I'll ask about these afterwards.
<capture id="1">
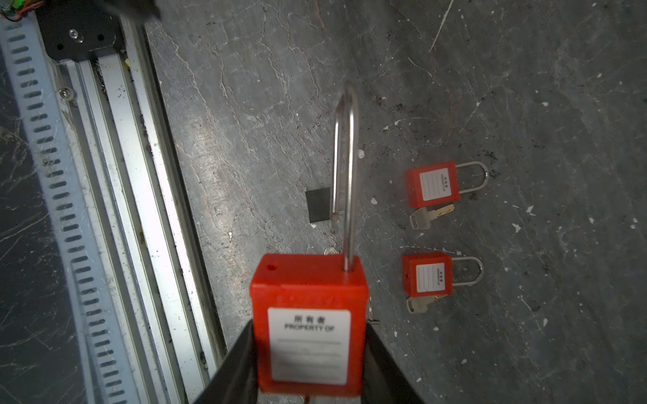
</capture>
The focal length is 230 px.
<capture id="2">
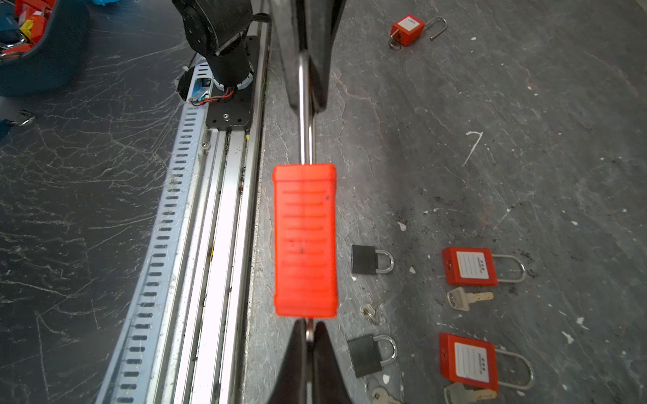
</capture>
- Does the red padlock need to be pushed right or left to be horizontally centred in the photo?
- left
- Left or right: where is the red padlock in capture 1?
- right
